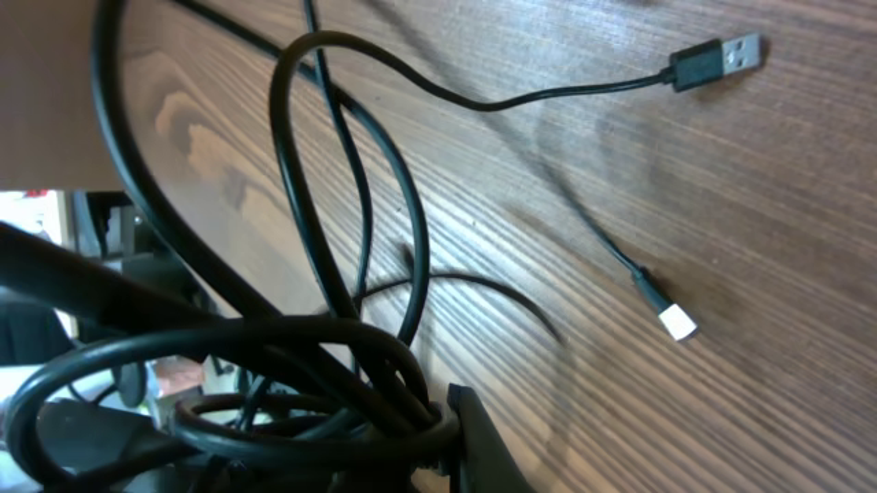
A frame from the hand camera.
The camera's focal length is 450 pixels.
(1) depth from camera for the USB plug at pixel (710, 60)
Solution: Around 16.8 centimeters.
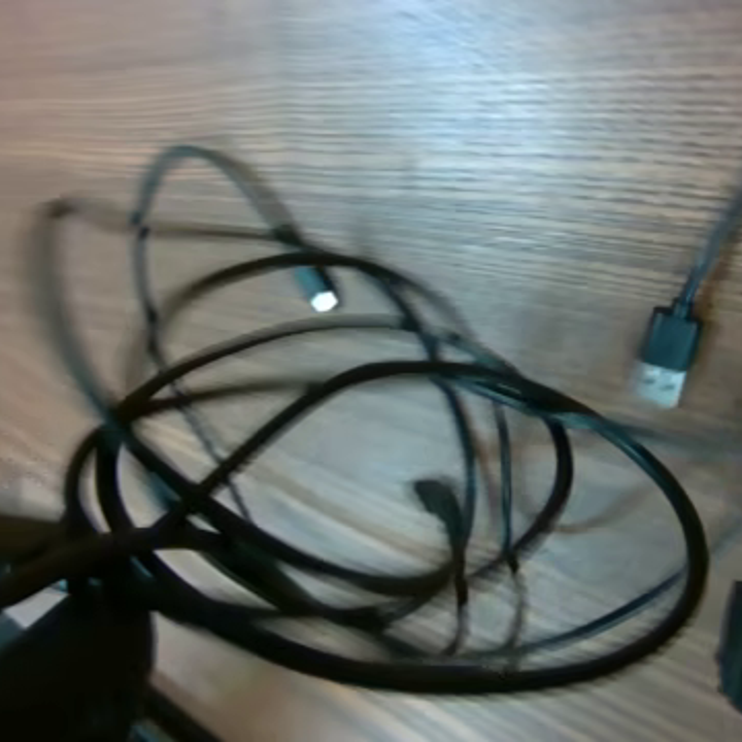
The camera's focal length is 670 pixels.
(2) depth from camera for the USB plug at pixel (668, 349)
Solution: Around 19.4 centimeters.
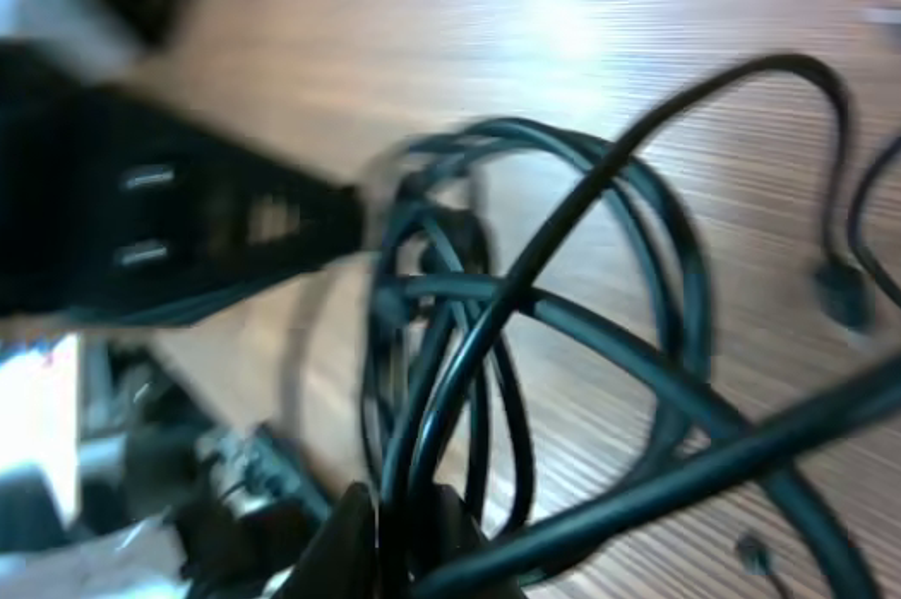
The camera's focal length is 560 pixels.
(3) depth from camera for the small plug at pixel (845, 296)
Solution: Around 24.0 centimeters.
